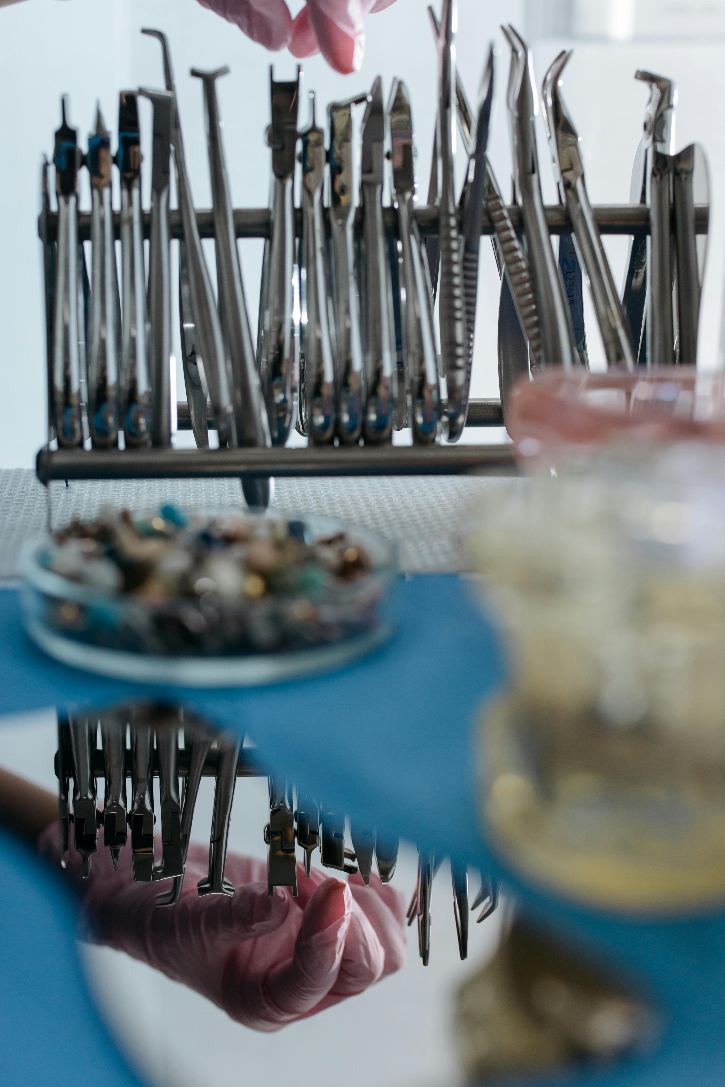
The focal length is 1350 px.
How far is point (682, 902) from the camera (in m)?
0.248
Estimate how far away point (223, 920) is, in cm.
26.8
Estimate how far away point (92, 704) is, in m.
0.319
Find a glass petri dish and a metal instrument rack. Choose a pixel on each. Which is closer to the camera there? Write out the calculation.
Glass petri dish: pixel (213, 621), depth ~ 31.1 cm
Metal instrument rack: pixel (313, 454), depth ~ 43.9 cm
Depths: 31.1 < 43.9
Answer: glass petri dish
